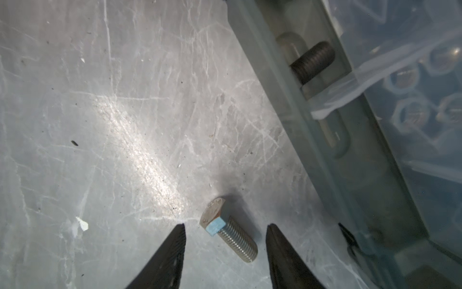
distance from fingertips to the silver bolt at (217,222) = 1.8 cm.
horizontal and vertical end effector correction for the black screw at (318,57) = Right by 6.0 cm, up by 8.5 cm.
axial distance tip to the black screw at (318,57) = 5.1 cm.
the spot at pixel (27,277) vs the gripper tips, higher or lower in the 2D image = Lower.
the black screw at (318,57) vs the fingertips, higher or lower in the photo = Higher.
